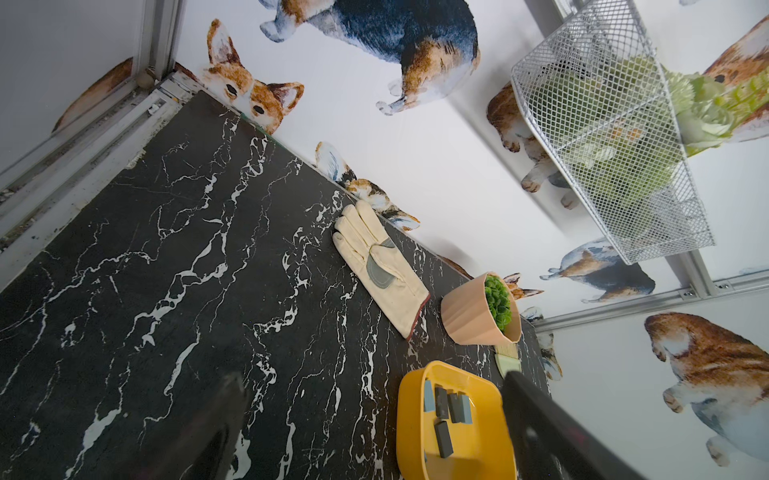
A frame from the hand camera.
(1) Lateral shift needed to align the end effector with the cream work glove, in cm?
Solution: 0.7 cm left.
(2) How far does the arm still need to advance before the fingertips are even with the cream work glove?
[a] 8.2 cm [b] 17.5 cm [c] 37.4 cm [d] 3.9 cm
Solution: [c] 37.4 cm
